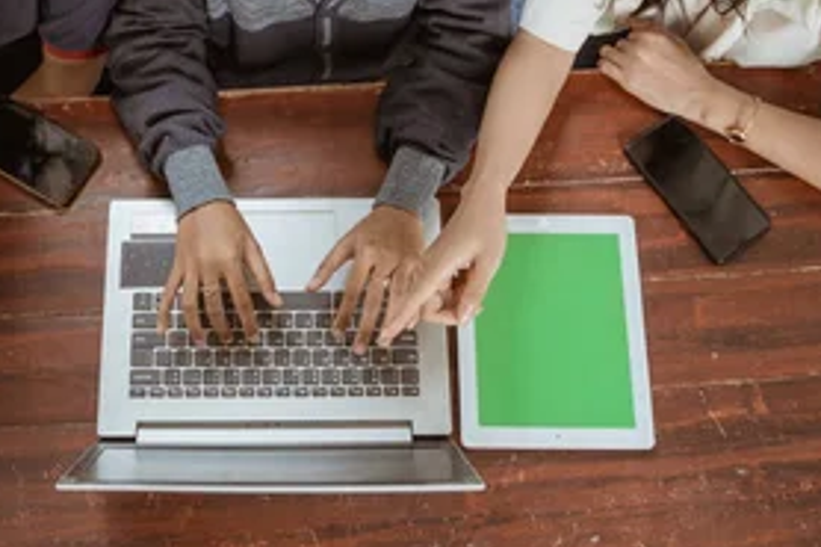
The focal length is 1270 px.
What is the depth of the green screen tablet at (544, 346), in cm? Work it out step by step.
Opposite edges: (555, 214), (555, 450)
True size across the view ~ 23.4 cm
Apparent size = 450 - 214 = 236 px
Depth = focal length * true size / apparent size = 1270 * 23.4 / 236 = 125.9 cm
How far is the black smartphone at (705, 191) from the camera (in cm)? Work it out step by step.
Opposite edges: (646, 129), (747, 250)
True size across the view ~ 16.4 cm
Apparent size = sqrt((747 - 646)**2 + (250 - 129)**2) = 158 px
Depth = focal length * true size / apparent size = 1270 * 16.4 / 158 = 131.8 cm
